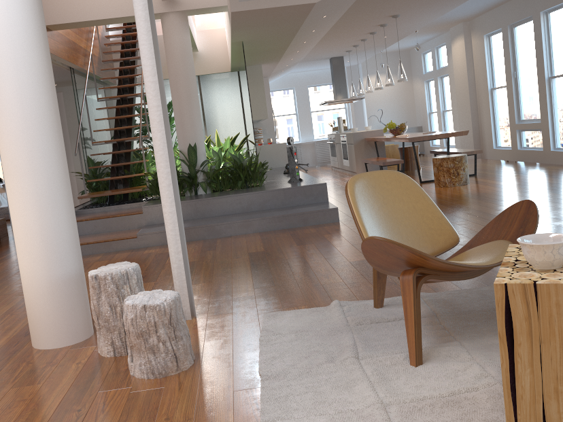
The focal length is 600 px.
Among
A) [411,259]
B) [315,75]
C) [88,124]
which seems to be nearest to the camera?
[411,259]

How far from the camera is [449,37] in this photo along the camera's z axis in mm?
12860

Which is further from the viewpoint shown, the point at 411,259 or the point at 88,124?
the point at 88,124

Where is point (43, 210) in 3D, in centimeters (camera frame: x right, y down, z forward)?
(-125, 0, 314)

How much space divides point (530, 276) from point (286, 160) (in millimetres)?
9543

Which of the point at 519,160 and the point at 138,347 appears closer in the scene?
the point at 138,347

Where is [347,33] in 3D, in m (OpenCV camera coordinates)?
(1.13, -3.02, 10.18)

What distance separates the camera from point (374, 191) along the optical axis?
304 centimetres

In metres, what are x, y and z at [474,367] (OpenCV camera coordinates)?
(0.73, 0.59, 2.31)

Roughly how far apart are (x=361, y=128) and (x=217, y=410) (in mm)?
14457

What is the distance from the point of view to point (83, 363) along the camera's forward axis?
9.65ft

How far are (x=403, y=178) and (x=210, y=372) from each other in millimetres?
1370

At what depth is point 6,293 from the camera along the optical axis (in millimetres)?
4749

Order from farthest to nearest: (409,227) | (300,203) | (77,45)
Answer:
(77,45) → (300,203) → (409,227)

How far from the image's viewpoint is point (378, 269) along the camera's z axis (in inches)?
106

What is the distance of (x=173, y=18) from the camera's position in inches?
280

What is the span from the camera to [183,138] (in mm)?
7303

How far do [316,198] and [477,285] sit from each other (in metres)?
3.55

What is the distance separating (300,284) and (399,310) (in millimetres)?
928

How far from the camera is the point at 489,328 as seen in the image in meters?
2.74

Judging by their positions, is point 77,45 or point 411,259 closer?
point 411,259

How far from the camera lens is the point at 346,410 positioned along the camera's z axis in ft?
6.93

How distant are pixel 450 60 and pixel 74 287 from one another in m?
11.4
